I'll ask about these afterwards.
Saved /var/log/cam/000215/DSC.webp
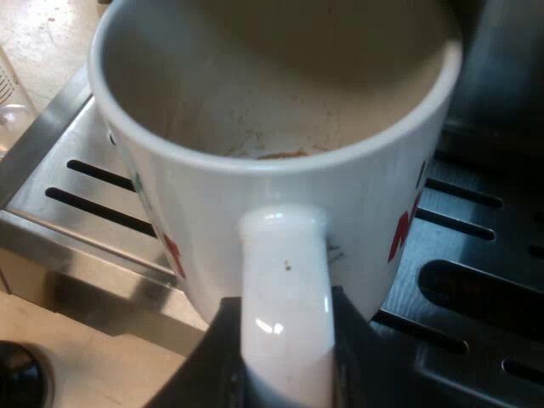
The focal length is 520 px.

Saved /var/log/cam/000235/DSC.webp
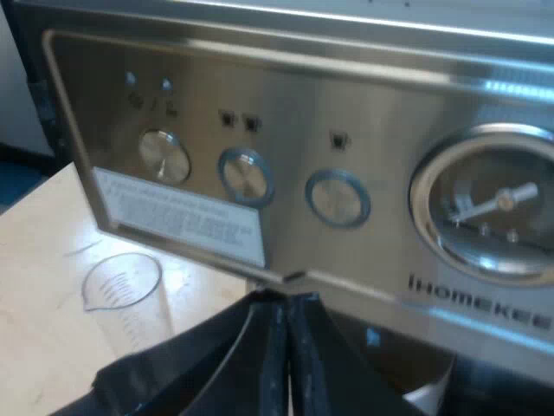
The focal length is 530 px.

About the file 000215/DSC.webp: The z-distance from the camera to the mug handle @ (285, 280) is 0.09 m.
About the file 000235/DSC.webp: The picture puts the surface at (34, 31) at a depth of 0.17 m.
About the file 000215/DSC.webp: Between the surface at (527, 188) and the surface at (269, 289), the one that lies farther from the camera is the surface at (527, 188).
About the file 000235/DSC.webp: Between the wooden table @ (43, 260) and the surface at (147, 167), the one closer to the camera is the surface at (147, 167).
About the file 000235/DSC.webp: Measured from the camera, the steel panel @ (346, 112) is 0.13 m away.
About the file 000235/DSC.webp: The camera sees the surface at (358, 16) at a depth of 0.12 m.
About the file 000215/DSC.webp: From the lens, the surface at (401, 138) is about 0.10 m away.
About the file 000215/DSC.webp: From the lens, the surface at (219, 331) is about 0.09 m away.
